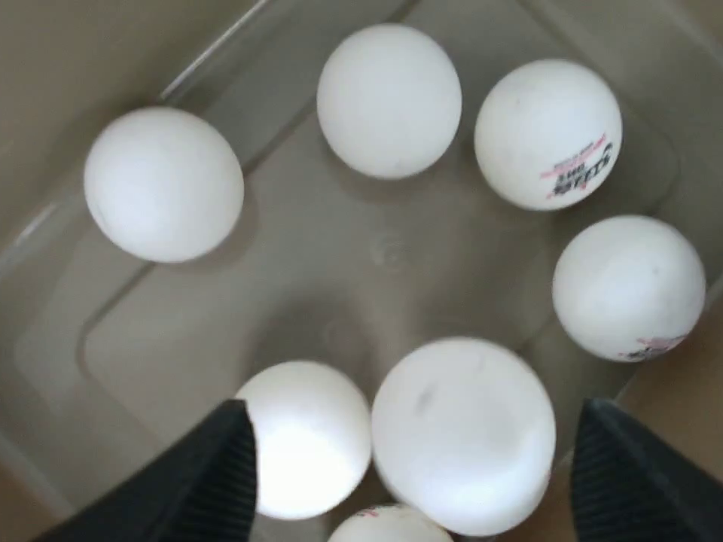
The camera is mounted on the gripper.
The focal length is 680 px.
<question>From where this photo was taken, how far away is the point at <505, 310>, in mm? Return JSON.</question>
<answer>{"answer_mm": 209}</answer>
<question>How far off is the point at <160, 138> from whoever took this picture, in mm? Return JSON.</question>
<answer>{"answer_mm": 178}</answer>
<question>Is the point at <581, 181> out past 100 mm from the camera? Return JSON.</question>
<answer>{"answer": true}</answer>
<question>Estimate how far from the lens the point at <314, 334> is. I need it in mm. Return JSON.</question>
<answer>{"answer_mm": 209}</answer>
